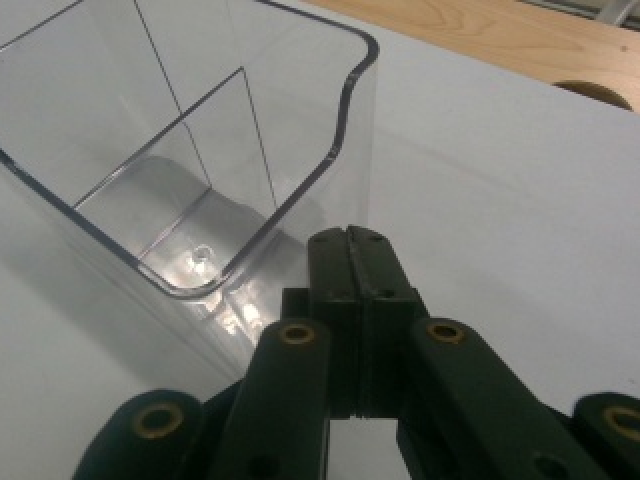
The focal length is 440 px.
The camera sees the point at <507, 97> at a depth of 22.2 cm.
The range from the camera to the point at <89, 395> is 15.0 cm.
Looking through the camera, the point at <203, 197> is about 19.7 cm away.
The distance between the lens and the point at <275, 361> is 6.6 cm.
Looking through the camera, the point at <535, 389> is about 14.4 cm away.
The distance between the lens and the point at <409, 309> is 7.9 cm.
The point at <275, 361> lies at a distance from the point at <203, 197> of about 14.5 cm.
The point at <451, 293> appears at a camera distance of 16.5 cm.
